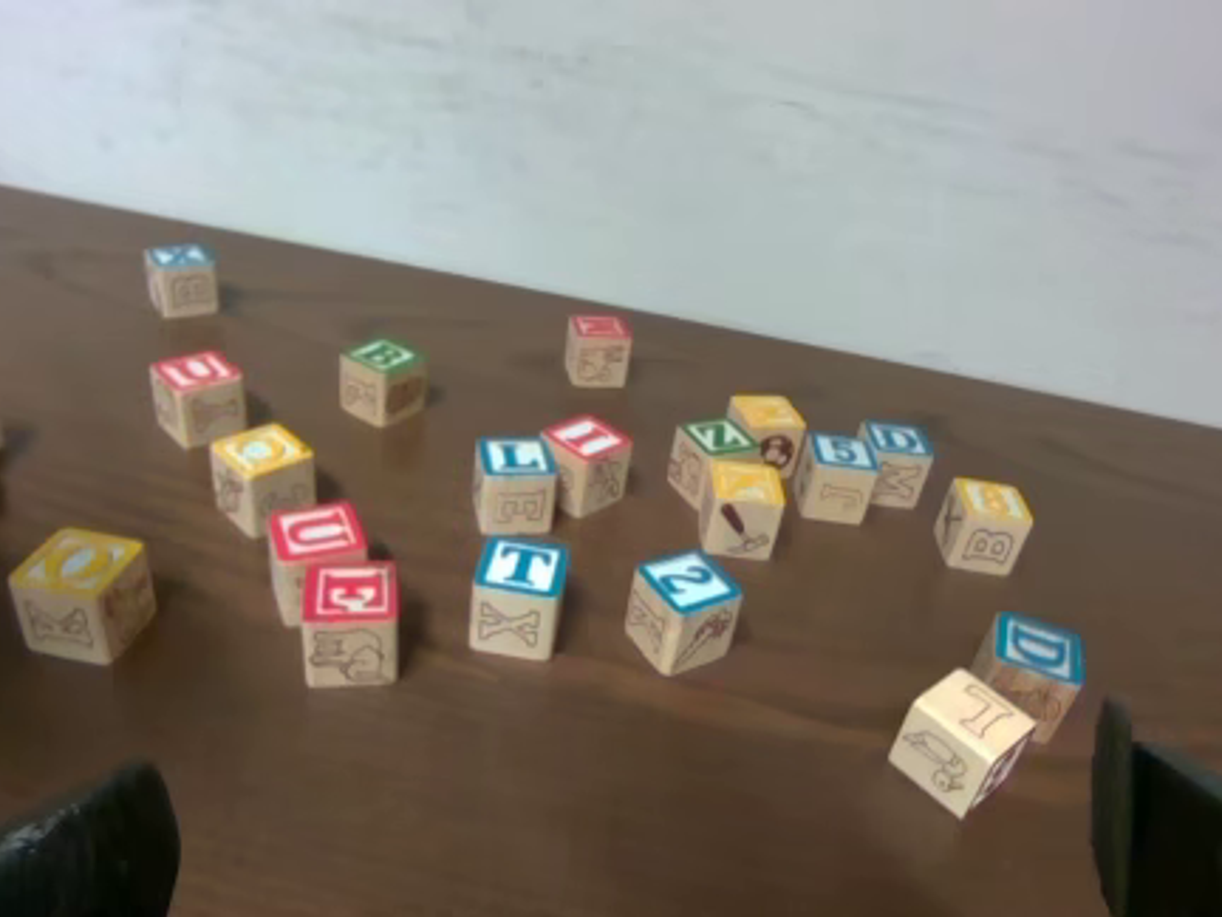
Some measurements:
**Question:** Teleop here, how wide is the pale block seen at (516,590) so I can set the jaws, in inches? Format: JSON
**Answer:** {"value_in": 1.2}

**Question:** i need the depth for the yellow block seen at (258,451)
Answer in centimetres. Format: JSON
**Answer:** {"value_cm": 35.6}

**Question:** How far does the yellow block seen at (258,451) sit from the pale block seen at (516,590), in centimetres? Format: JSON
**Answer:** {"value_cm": 12.5}

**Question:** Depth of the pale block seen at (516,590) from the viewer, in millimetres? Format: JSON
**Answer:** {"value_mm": 310}

